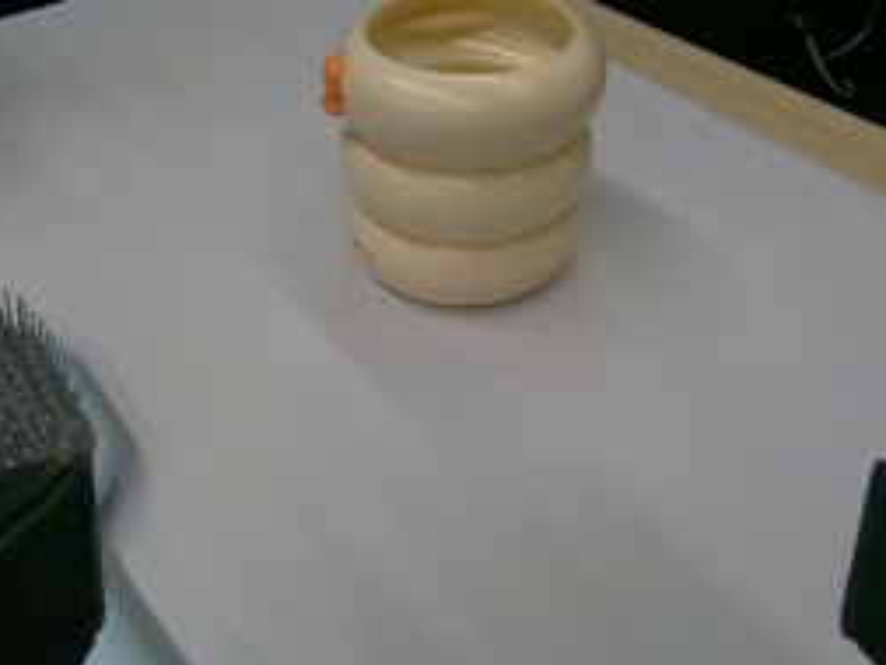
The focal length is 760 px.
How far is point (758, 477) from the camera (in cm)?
26.8
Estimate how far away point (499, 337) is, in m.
0.316
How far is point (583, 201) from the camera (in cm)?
37.5
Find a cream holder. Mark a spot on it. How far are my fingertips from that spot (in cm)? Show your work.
Where the fingertips would meet: pixel (455, 464), depth ≈ 11.2 cm
Cream holder: pixel (464, 78), depth ≈ 25.6 cm
Forward = object depth - fingertip depth = 25.6 - 11.2 = 14.4 cm
Right of the fingertips ≈ 1.4 cm
Down from the fingertips ≈ -12.2 cm
Total distance = √(forward² + right² + down²) = √(14.4² + 1.4² + (-12.2)²) = 18.9 cm
